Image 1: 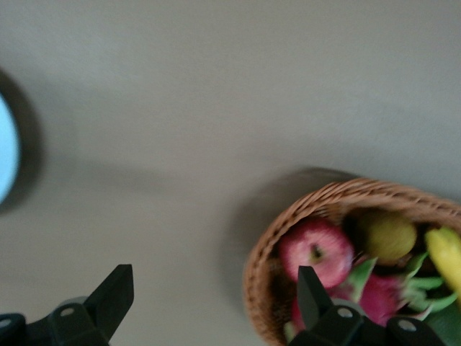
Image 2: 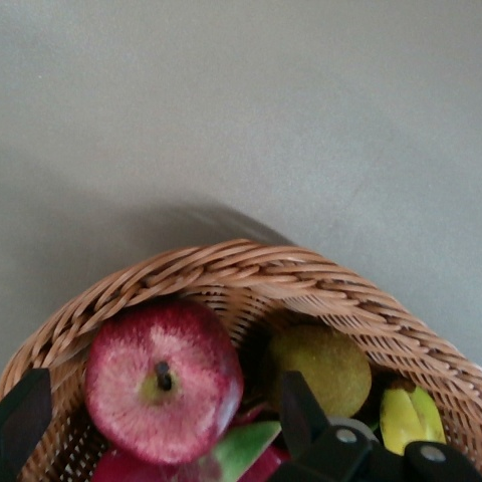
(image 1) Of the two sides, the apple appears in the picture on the right.
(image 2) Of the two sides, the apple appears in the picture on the left.
